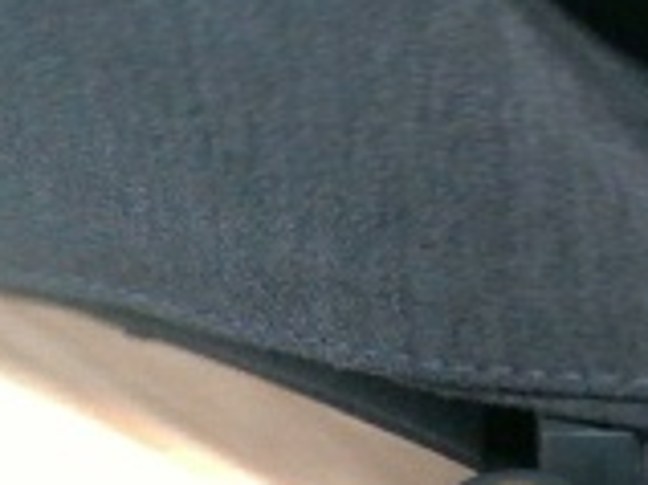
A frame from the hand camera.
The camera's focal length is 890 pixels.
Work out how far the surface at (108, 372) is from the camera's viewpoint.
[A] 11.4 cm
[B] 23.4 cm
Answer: A
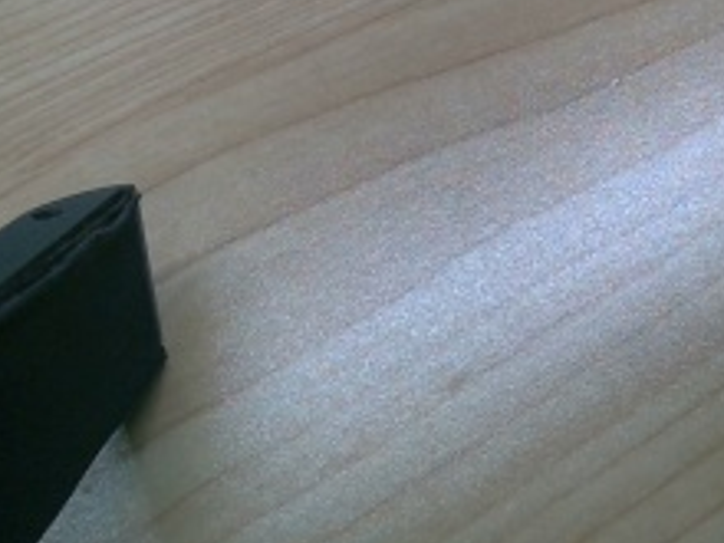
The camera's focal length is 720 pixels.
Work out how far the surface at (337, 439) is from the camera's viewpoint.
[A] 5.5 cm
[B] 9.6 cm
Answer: B
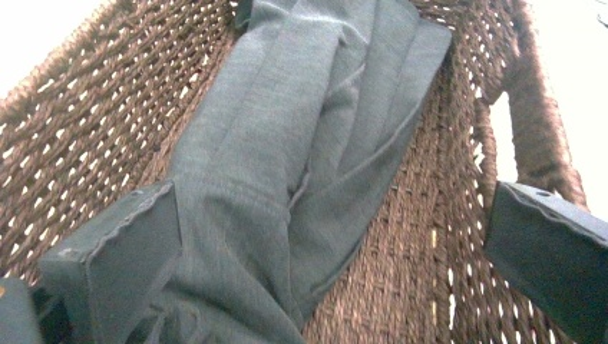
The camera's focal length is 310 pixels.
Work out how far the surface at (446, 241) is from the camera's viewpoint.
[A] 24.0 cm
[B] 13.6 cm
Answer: A
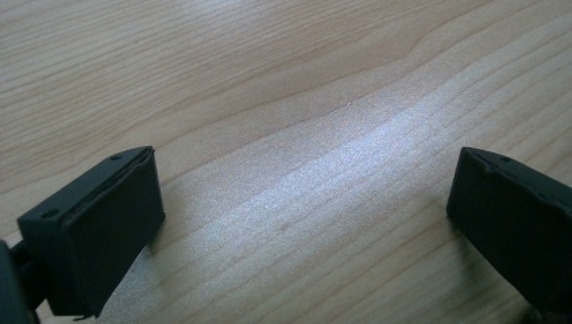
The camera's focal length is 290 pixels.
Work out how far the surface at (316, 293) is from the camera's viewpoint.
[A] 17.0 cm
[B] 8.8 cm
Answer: B
